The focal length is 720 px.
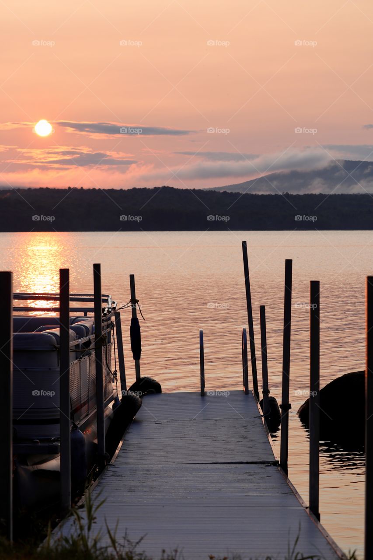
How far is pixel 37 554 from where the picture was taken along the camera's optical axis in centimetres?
697

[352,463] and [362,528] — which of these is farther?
[352,463]

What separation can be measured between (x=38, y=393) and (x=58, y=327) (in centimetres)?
255

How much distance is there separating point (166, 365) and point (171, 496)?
2219cm

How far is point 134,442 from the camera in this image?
1540cm

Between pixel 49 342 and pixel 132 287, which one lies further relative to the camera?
pixel 132 287

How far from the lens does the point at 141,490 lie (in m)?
11.6

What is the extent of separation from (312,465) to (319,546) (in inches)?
87.2

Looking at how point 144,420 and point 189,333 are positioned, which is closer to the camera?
point 144,420

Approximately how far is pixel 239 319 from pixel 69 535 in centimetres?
4461

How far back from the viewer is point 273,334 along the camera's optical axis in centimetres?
4331

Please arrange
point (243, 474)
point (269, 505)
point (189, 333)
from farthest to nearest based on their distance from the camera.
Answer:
point (189, 333)
point (243, 474)
point (269, 505)

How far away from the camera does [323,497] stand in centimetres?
1639

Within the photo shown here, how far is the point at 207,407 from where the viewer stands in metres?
19.0

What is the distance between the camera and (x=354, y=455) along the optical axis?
20.3 metres

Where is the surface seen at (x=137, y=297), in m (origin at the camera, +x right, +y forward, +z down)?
(-4.82, 71.50, 1.72)

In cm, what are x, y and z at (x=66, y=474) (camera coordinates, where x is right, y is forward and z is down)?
(-183, 1100, 298)

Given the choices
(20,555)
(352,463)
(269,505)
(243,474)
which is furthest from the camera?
(352,463)

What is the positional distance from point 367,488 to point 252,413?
10283mm

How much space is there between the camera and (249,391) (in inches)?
828

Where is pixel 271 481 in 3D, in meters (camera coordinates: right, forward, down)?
(1.43, 12.09, 3.39)

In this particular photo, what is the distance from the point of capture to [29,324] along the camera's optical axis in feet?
52.3

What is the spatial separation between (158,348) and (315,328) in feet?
89.6
